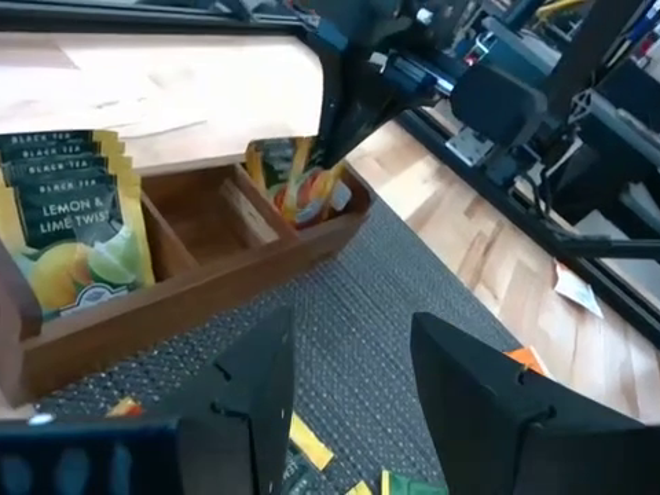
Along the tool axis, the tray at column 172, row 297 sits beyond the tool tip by 92 mm.
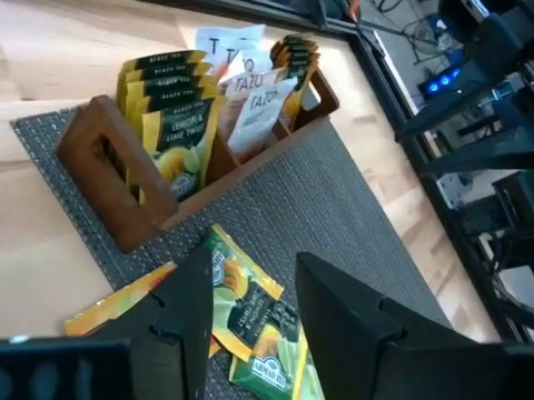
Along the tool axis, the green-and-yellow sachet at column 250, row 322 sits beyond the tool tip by 116 mm.
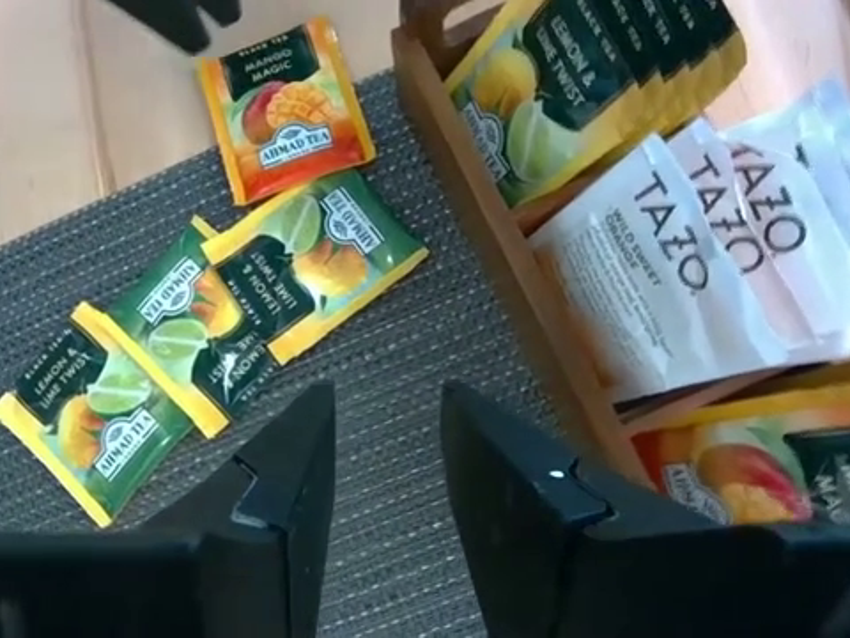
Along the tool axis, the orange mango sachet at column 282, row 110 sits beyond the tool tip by 177 mm.
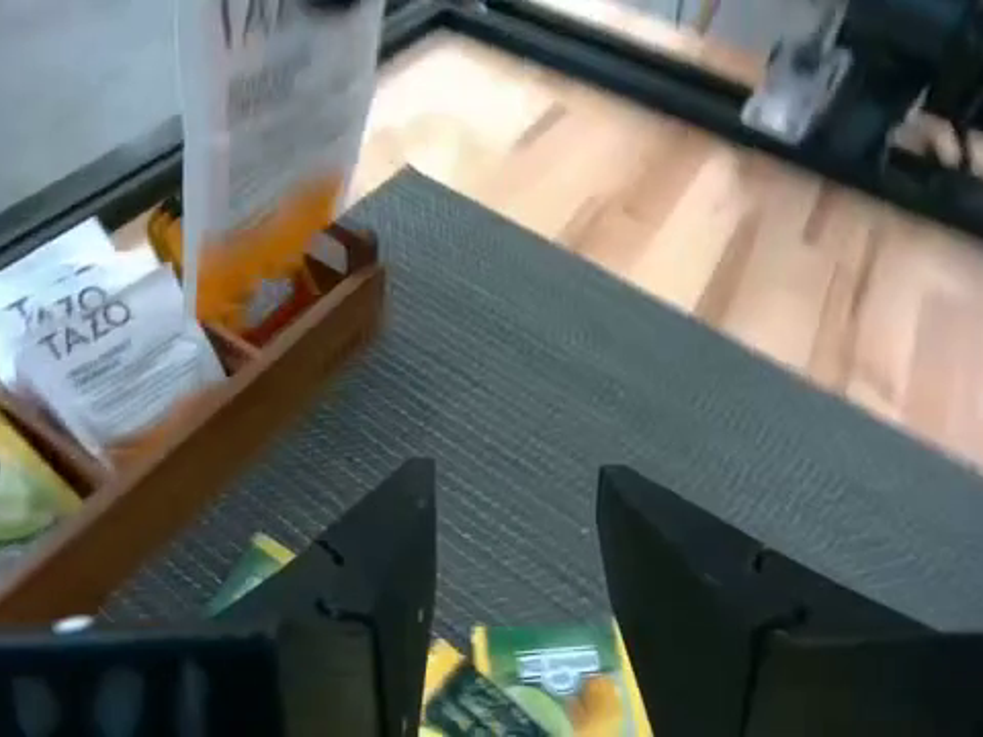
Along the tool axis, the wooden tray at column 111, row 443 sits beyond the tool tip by 141 mm.
